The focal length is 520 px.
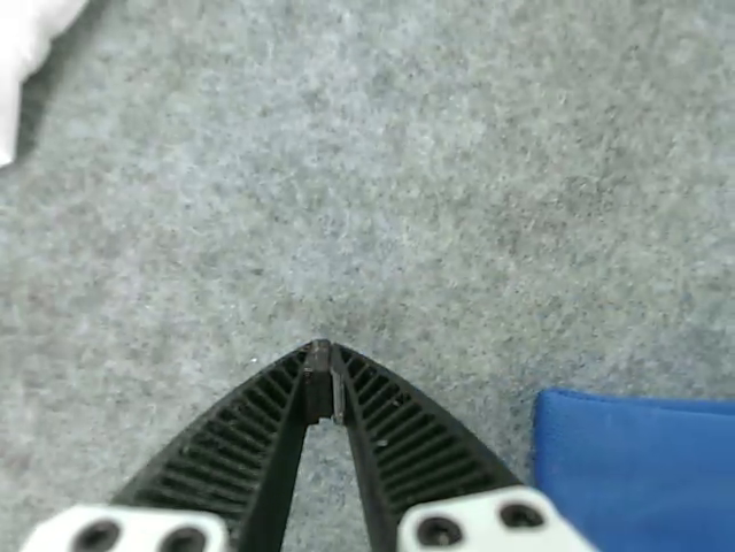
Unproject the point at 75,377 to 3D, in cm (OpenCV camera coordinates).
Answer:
(-6.8, 2.6, 12.7)

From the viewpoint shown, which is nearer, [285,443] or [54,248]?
[285,443]

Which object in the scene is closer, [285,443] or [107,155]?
[285,443]

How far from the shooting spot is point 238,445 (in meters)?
0.092

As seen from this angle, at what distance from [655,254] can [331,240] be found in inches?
3.39

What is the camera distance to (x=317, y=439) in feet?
0.445

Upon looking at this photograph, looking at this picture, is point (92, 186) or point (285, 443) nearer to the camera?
point (285, 443)

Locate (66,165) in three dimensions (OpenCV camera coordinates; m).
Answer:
(-0.066, -0.024, 0.120)

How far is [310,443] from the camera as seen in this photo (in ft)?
0.444

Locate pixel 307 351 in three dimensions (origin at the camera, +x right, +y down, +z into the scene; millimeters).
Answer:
(-11, 18, 119)

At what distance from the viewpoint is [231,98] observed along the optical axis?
122mm

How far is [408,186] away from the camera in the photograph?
5.10 inches

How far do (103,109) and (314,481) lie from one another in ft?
0.341

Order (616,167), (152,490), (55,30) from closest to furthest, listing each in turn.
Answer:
(152,490), (55,30), (616,167)

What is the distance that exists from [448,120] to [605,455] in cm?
9.5

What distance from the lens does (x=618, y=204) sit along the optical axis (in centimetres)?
13.6

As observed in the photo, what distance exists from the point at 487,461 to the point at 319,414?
0.043 meters

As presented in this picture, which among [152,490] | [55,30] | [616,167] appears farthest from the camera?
[616,167]

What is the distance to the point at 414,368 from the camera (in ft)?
0.446

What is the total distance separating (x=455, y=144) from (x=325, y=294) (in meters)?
0.049

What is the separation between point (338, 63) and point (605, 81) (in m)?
0.067

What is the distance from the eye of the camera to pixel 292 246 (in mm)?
128

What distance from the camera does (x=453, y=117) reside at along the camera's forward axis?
0.422 ft
